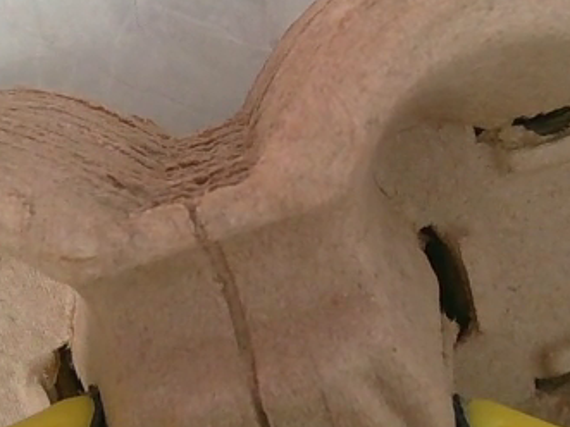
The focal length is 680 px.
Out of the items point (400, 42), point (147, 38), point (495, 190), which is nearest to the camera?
point (400, 42)

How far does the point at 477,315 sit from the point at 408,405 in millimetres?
40

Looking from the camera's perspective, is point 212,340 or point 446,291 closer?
point 212,340

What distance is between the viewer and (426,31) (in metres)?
0.07

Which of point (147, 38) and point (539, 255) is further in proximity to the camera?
point (147, 38)

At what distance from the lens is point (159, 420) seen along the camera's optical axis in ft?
0.24

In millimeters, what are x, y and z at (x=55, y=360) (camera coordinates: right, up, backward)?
(-36, -23, -107)

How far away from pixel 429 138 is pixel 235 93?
0.07 meters

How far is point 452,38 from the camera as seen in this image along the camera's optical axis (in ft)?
0.22

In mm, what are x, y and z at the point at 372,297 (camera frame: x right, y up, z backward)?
(10, -9, -74)

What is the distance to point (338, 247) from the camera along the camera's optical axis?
7.3cm

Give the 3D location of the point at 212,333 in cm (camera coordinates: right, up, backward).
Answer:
(-0.8, -1.3, -7.4)

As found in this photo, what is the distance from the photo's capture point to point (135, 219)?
7.0 cm

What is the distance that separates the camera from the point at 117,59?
148mm

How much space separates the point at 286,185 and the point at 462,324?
5.6 cm

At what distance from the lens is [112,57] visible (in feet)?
0.49

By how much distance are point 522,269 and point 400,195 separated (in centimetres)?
2.5

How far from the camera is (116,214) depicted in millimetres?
71

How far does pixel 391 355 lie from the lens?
7.3 cm

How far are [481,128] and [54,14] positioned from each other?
9.5cm

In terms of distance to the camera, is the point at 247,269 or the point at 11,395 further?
the point at 11,395

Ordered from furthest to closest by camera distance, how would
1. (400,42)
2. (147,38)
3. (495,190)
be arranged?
(147,38)
(495,190)
(400,42)
